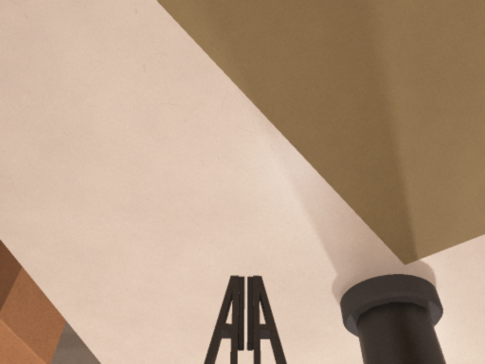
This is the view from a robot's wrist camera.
Question: Give me the direct distance from the spot at x=324, y=289 to the spot at x=419, y=134. Report lengths in meters. Return JSON.
Answer: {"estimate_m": 0.183}

Question: What's the depth of the spot at x=315, y=345 in this frame (meters)? Return JSON.
Answer: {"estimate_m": 0.462}

Question: How far away does the spot at x=103, y=159 sit from the point where this was shot (meters)? Return JSON.
Answer: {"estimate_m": 0.281}

